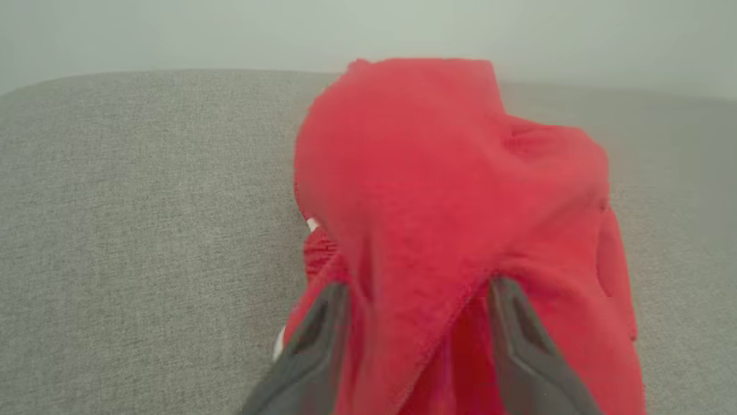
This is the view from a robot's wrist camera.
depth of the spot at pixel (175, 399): 15 cm
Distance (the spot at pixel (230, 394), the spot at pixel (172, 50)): 42 cm
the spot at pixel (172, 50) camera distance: 47 cm
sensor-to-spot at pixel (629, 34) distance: 56 cm
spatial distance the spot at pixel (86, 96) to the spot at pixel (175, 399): 22 cm
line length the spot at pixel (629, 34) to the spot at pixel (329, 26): 40 cm
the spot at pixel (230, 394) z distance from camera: 15 cm
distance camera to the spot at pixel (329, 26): 49 cm
